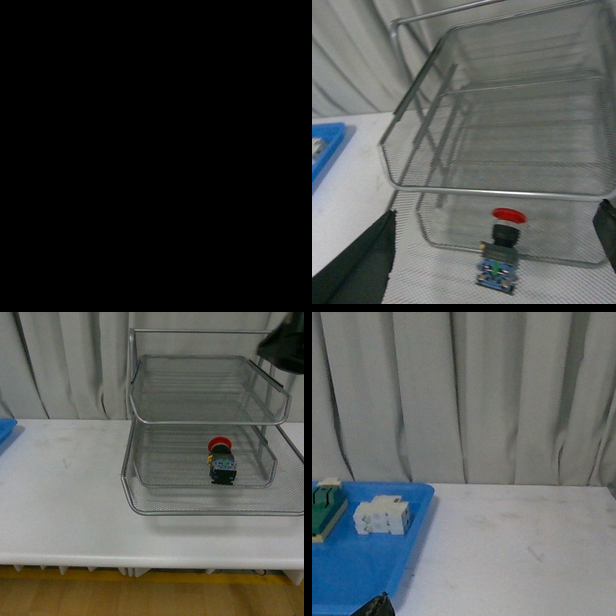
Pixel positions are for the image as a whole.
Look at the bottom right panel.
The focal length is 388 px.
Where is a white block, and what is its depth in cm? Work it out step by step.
Pixel: (382, 516)
Opposite edges: (354, 515), (410, 515)
Size in pixels = 410 - 354 = 56 px
True size ~ 8.2 cm
Depth = focal length * true size / size in pixels = 388 * 8.2 / 56 = 56.8 cm
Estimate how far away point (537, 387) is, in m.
0.632
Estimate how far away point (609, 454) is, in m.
0.715
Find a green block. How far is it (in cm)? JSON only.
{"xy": [318, 510], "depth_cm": 59.8}
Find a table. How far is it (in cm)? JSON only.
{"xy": [518, 571], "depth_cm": 53.1}
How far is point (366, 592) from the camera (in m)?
0.488
